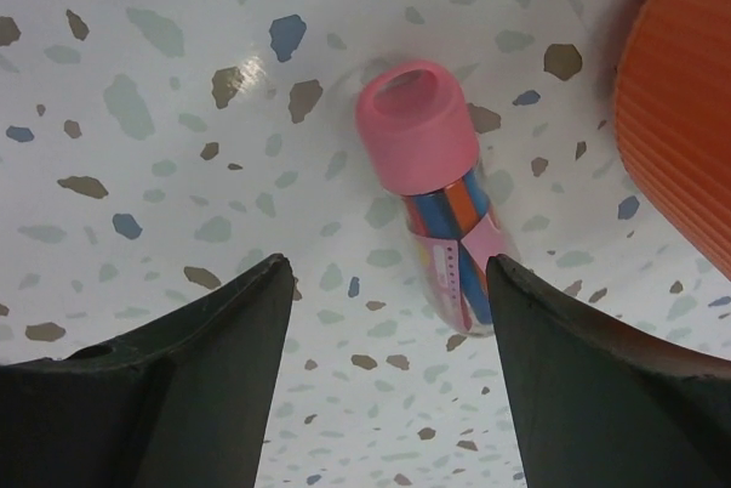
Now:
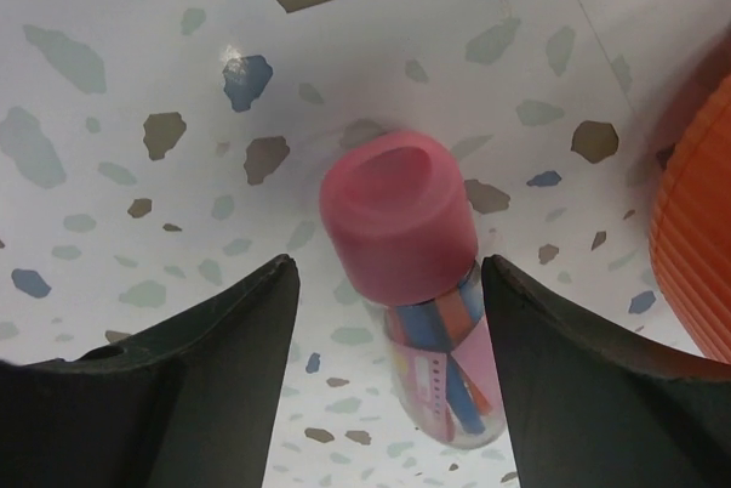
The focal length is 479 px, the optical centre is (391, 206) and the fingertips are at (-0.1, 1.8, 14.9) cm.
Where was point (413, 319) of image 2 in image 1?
[429, 210]
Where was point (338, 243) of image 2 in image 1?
[371, 149]
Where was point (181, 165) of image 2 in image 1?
[240, 111]
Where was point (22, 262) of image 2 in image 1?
[120, 207]
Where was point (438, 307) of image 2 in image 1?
[449, 197]
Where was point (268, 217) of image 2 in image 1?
[309, 151]
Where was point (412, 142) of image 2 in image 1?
[421, 66]
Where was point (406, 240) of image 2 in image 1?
[418, 136]
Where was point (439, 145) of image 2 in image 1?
[441, 67]
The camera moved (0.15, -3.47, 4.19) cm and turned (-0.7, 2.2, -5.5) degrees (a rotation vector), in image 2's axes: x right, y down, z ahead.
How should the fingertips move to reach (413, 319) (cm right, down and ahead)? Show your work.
Same point in image 1: (429, 210)
Lens distortion: small
Without the rotation = (429, 210) rotated by (0.7, -2.2, 5.5) degrees = (410, 207)
Disparity in y = 207 − 319 = -112 px
Pixels from centre = 207 − 206 = 1 px
Depth = (focal length × move down − pixels from centre × move ahead) ÷ disparity = (479 × (-3.47) − 1 × 4.19) ÷ (-112) = (-1662.13 − 4.19) ÷ (-112) = -1666.32 ÷ (-112) = 14.9 cm
Right of the camera = (x − centre x) × depth ÷ focal length = (413 − 391) × 14.9 ÷ 479 = 0.7 cm
Down from the camera = (y − centre y) × depth ÷ focal length = (319 − 206) × 14.9 ÷ 479 = 3.5 cm
From the fingertips = (right, down, depth) − fingertips = (0.7, 3.5, 14.9) − (-0.1, 1.8, 14.9) = (0.8, 1.7, 0.0) cm
Would closing now pinch that exact spot? yes
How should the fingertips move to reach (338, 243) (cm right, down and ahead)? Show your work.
Same point in image 1: (371, 149)
Lens distortion: small
Without the rotation = (371, 149) rotated by (0.7, -2.2, 5.5) degrees = (358, 140)
Disparity in y = 140 − 243 = -103 px
Pixels from centre = 140 − 206 = -66 px
Depth = (focal length × move down − pixels from centre × move ahead) ÷ disparity = (479 × (-3.47) − (-66) × 4.19) ÷ (-103) = (-1662.13 − (-276.54)) ÷ (-103) = -1385.59 ÷ (-103) = 13.5 cm
Right of the camera = (x − centre x) × depth ÷ focal length = (338 − 391) × 13.5 ÷ 479 = -1.5 cm
Down from the camera = (y − centre y) × depth ÷ focal length = (243 − 206) × 13.5 ÷ 479 = 1.0 cm
From the fingertips = (right, down, depth) − fingertips = (-1.5, 1.0, 13.5) − (-0.1, 1.8, 14.9) = (-1.4, -0.8, -1.4) cm
Would closing now pinch that exact spot? maybe
